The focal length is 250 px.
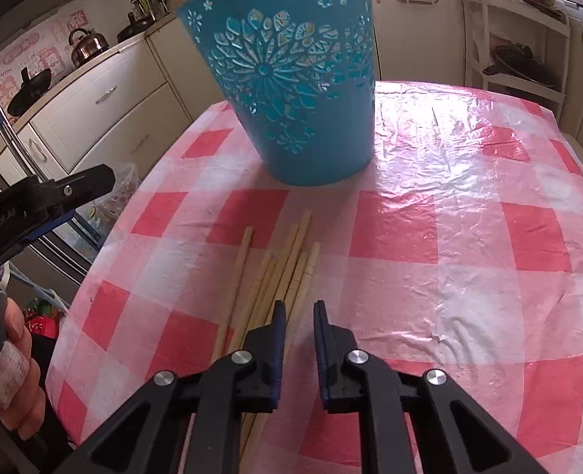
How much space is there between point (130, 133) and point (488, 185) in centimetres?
136.7

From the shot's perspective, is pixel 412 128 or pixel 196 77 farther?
pixel 196 77

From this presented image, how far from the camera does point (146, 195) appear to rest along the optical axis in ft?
0.836

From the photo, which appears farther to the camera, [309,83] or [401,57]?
[401,57]

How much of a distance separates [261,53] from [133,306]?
0.197 metres

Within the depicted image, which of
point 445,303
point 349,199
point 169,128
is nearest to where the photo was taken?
point 445,303

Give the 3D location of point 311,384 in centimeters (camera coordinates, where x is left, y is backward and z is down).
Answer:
(-0.9, -10.8, 7.2)

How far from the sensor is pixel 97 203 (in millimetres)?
759

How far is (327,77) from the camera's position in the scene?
11.9cm

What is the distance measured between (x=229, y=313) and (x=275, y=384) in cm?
8.3

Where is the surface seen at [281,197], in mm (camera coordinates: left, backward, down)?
(8, -195, -31)

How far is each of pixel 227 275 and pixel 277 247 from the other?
3.8 cm

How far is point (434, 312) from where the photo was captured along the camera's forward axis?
0.112 meters

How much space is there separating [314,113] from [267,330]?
0.122 meters

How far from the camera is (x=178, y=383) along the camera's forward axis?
64mm

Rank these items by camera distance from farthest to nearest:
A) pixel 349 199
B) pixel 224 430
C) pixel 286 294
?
pixel 349 199
pixel 286 294
pixel 224 430

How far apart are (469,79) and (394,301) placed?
41.74 inches

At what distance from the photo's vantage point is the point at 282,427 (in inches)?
3.83

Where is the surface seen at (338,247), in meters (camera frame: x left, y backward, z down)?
(-0.029, -0.154, 0.006)

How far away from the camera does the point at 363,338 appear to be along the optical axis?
0.378 ft

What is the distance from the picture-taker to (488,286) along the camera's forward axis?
108mm

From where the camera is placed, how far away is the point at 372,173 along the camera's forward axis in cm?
18.5

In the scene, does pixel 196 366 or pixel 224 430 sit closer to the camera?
pixel 224 430
